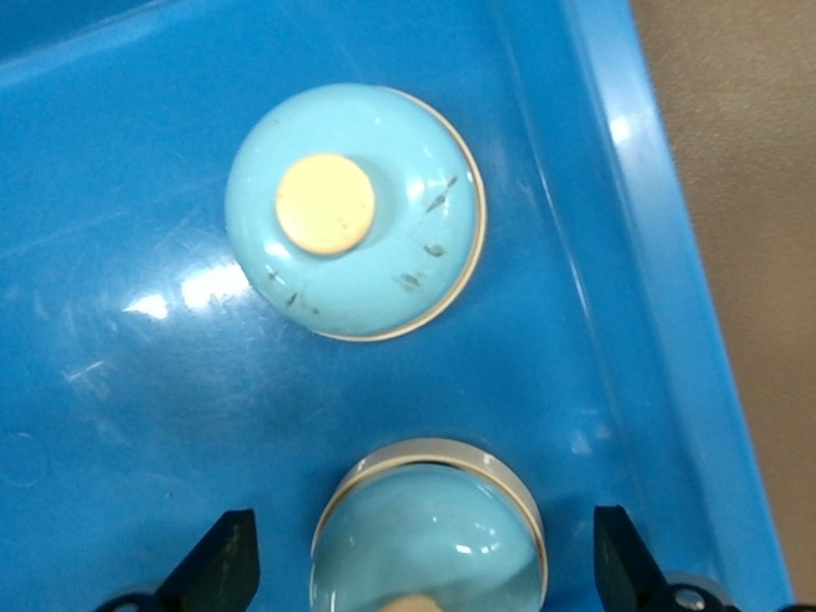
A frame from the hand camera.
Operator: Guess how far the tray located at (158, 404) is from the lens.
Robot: Approximately 17 cm.
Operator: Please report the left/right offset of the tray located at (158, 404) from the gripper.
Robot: Left by 8 cm.
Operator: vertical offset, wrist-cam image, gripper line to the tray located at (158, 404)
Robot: Up by 3 cm.
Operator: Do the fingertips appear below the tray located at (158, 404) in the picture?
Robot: Yes.
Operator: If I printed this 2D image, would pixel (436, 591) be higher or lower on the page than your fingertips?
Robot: Lower.
